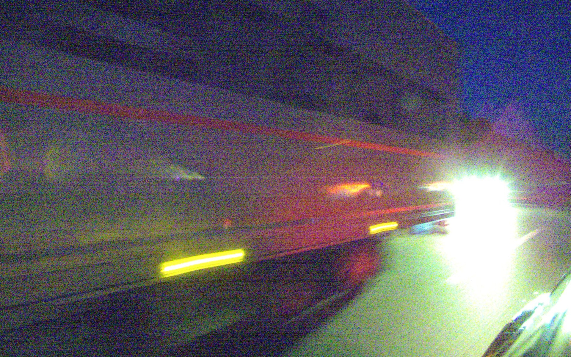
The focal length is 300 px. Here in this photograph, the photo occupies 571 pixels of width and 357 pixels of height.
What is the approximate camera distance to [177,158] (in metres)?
2.09

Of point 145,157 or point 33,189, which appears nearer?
point 33,189

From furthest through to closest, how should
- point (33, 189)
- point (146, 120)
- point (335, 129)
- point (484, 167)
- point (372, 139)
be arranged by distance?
point (484, 167)
point (372, 139)
point (335, 129)
point (146, 120)
point (33, 189)

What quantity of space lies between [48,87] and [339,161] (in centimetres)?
257

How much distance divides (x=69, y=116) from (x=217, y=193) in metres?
1.05

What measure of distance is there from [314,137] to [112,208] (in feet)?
6.33

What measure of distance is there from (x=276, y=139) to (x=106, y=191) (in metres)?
1.44

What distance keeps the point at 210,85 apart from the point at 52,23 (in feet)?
3.18

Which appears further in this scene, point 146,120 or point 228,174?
point 228,174

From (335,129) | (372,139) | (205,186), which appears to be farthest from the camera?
(372,139)

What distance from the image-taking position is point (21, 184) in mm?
1551

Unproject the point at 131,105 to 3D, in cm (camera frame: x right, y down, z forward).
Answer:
(-96, -43, 189)

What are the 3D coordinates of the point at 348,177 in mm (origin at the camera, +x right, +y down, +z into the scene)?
(773, 25, 3410)

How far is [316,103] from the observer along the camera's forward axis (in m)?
3.01

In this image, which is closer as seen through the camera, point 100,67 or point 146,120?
point 100,67

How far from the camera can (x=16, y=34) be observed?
59.0 inches

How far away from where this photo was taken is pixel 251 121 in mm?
2512

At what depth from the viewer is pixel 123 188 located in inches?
72.9

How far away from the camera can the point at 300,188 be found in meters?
2.91

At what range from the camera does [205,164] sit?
7.32 ft

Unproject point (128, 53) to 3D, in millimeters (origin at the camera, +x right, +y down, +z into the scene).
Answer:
(-972, -735, 1865)

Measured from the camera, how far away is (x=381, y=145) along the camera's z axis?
3869 mm

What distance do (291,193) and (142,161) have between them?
1382 millimetres
